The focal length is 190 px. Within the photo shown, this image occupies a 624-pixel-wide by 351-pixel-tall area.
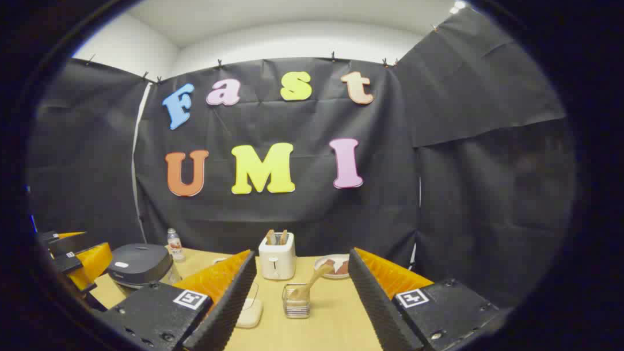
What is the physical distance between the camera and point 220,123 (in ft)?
3.29

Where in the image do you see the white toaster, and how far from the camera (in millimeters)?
(277,259), 614 millimeters

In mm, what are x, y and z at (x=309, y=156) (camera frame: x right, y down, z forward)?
(-14, -123, 1029)

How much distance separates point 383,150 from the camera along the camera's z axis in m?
1.03

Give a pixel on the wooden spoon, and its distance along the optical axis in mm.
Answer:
[314,278], 425 mm

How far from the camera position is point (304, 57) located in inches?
42.78

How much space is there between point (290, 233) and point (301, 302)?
0.42 meters

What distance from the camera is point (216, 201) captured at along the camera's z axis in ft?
3.14

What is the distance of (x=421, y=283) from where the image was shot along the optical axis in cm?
8.0

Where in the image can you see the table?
(324,332)

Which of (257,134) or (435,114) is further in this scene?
(257,134)

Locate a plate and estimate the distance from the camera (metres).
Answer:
[337, 275], 0.628 metres

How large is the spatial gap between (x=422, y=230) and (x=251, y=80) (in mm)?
1527

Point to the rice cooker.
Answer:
(138, 264)

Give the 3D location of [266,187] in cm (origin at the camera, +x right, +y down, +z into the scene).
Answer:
(-25.2, 7.4, 100.7)

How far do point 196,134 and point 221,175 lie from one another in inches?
14.07

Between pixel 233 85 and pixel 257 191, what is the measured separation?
823 millimetres

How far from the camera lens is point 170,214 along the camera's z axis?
901 mm

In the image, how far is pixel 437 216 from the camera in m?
0.81

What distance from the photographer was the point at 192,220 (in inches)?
36.33

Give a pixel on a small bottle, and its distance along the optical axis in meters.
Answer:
(174, 244), 0.631 meters

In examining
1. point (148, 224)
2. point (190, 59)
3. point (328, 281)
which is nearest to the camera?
point (328, 281)

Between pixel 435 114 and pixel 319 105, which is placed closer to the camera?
pixel 435 114
